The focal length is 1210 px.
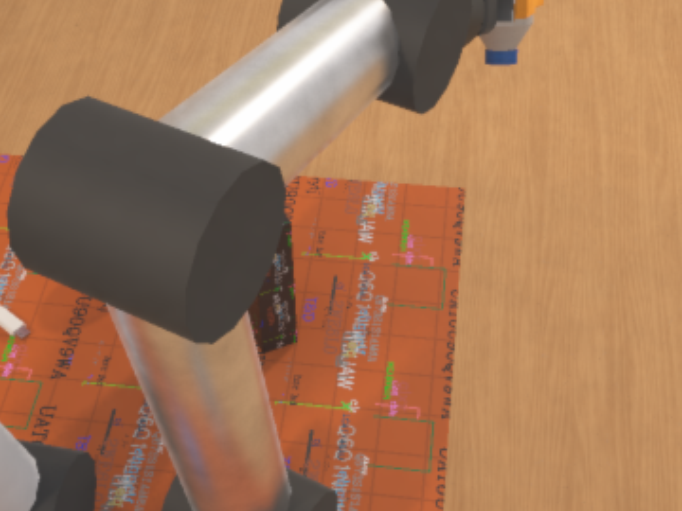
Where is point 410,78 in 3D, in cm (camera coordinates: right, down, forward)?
(4.8, -12.5, 85.7)

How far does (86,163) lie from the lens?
609 millimetres

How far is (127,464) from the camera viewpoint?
1.142 meters

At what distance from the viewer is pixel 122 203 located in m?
0.598

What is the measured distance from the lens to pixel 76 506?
3.154 ft

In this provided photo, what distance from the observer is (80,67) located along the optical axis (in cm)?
289.0

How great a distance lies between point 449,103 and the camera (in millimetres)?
2789

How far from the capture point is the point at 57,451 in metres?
0.950

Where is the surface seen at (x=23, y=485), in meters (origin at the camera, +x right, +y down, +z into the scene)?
(-0.235, 0.171, 0.884)

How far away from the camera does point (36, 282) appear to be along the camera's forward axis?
1.293 m

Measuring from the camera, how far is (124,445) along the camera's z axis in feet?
3.792
